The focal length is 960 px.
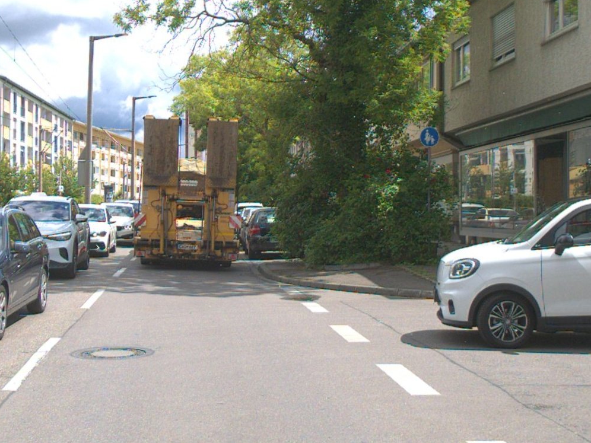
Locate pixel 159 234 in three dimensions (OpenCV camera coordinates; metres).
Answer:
(-3.20, 0.29, 22.39)

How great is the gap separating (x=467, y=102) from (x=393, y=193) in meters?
6.95

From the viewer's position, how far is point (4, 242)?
12.1 metres

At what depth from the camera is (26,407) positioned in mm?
7470

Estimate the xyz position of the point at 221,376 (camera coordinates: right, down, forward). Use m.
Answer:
(-0.69, 1.37, 8.88)

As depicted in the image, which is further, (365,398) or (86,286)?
(86,286)

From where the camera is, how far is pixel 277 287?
743 inches

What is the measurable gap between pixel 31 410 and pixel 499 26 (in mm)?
18637

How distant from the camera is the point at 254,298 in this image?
53.7 feet

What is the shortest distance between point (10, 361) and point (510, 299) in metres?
5.22

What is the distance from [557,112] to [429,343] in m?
10.9

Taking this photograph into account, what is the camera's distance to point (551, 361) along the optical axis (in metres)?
9.74

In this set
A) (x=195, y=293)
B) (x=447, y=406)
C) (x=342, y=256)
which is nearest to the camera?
(x=447, y=406)

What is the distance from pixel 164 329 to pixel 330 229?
34.6 ft

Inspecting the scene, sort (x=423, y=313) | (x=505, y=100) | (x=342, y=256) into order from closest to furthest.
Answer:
(x=423, y=313) < (x=342, y=256) < (x=505, y=100)

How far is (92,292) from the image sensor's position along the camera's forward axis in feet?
55.6

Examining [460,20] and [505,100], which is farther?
[460,20]

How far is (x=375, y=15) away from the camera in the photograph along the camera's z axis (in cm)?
2138

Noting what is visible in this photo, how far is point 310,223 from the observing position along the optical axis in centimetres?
2323

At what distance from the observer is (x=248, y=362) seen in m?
9.49

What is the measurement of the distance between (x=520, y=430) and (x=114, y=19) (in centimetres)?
2164

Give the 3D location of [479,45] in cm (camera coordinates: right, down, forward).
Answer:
(473, -434, 2510)

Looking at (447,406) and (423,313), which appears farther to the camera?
(423,313)
